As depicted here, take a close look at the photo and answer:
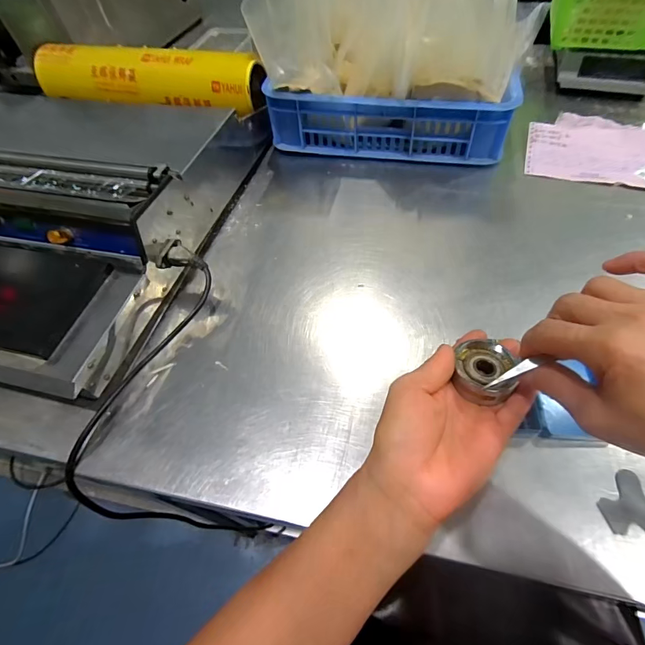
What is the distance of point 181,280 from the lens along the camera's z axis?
0.53 m

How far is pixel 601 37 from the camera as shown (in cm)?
62.7

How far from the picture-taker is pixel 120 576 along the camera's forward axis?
0.99 m

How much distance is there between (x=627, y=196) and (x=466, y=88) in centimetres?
29.3

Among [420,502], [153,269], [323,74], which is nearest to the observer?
[420,502]

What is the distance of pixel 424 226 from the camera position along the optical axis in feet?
1.79

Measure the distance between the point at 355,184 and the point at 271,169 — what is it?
0.498ft

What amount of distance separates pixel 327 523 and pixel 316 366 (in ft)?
0.68

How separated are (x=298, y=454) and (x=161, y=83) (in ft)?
2.07

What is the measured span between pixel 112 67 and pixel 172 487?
2.215 ft

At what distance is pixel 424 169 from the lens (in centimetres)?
63.1

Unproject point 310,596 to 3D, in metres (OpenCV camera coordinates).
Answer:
(-0.007, 0.165, 0.236)

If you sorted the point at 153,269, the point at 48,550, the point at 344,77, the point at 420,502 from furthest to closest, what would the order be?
the point at 48,550 → the point at 344,77 → the point at 153,269 → the point at 420,502

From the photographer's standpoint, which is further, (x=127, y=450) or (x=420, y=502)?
(x=127, y=450)

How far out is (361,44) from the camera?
574 millimetres

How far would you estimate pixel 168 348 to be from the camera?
0.47 metres

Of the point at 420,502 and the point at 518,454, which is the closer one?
the point at 420,502

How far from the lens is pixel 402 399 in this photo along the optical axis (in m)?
0.25

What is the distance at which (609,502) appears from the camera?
331 mm

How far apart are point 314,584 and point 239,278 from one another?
14.92 inches

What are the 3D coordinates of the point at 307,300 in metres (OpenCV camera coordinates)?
(-0.018, -0.029, 0.492)

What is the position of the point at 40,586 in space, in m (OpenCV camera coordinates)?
(-0.681, 0.638, 0.985)

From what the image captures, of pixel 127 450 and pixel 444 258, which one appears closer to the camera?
pixel 127 450
